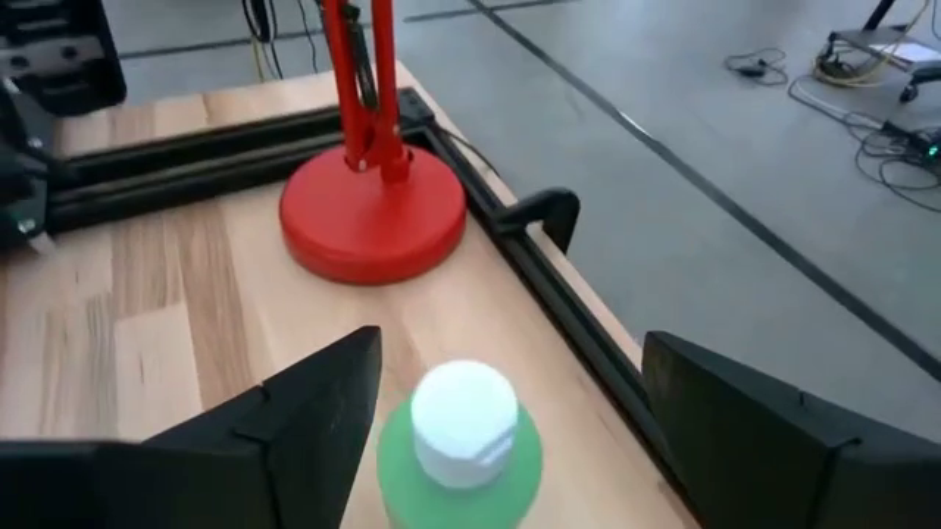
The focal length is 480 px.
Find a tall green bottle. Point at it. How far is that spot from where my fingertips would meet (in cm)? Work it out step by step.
Where the fingertips would meet: pixel (517, 348), depth: about 10.9 cm
Tall green bottle: pixel (459, 440), depth: about 11.7 cm
Forward = object depth - fingertip depth = 11.7 - 10.9 = 0.8 cm
Right of the fingertips: about -1.3 cm
Down from the fingertips: about 2.4 cm
Distance = sqrt(forward^2 + right^2 + down^2) = sqrt(0.8^2 + (-1.3)^2 + 2.4^2) = 2.8 cm
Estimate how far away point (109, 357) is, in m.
0.301
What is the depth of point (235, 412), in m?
0.066
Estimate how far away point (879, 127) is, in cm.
231.8
